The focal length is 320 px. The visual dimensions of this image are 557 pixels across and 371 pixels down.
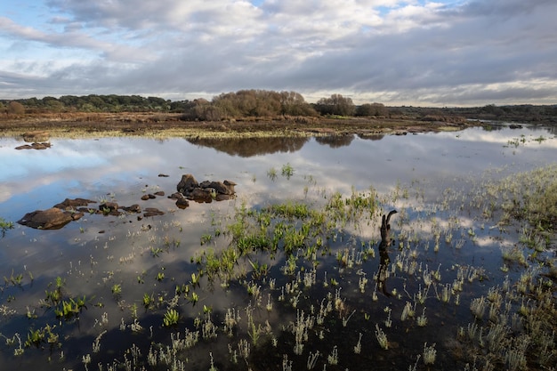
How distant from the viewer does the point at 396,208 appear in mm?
17969

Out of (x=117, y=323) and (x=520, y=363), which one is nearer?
(x=520, y=363)

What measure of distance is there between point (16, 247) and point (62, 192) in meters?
8.63

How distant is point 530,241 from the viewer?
1326 cm

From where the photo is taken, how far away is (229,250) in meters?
11.9

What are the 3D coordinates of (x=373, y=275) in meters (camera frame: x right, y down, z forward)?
(3.24, 3.07, 10.87)

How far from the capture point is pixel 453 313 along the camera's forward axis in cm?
884

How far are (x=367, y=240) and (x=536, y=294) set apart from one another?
5.80m

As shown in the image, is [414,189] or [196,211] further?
[414,189]

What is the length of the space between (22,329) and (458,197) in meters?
21.7

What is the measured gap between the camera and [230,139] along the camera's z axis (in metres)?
48.8

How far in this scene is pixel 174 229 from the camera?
14.6 m

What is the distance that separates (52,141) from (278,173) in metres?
35.0

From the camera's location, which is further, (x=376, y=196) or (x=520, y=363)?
(x=376, y=196)

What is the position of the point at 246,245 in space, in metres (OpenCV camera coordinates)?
(-1.28, 2.39, 12.57)

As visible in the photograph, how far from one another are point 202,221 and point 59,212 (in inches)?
275

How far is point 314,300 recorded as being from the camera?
9.48 meters

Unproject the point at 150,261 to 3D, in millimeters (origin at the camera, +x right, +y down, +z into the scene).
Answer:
(-4676, 2770, 11648)

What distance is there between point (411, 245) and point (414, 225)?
254 centimetres

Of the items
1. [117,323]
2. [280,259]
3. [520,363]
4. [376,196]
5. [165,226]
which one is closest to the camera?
[520,363]

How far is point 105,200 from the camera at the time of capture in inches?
729

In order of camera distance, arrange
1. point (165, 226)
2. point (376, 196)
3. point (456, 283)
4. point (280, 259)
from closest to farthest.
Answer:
point (456, 283)
point (280, 259)
point (165, 226)
point (376, 196)

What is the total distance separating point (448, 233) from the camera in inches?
563
